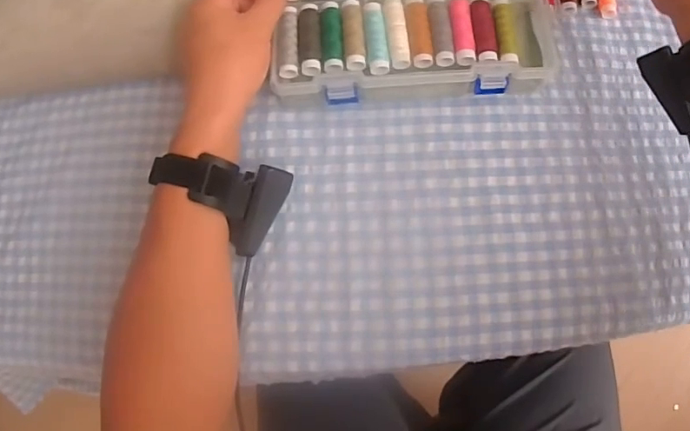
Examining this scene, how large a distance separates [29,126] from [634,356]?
117.4 cm

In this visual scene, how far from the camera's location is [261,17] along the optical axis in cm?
38.8

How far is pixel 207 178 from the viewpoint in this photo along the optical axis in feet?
1.17

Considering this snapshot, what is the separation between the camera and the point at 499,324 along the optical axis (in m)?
0.39

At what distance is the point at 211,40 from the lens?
36.9 cm

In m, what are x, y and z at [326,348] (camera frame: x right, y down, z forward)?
(-0.015, 0.101, 0.400)

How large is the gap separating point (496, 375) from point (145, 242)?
52.5cm

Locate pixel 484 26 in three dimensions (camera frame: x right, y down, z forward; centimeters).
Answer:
(11.2, -15.2, 40.3)

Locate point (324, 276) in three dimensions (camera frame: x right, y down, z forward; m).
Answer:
(-0.016, 0.047, 0.413)

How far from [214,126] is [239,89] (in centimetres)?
3.6

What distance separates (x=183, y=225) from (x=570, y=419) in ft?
1.61

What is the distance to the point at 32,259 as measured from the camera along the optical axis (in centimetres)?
43.5

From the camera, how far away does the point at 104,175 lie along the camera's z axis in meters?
0.44

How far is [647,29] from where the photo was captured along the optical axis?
0.43 meters

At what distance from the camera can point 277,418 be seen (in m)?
0.69

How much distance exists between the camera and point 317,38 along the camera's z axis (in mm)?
408
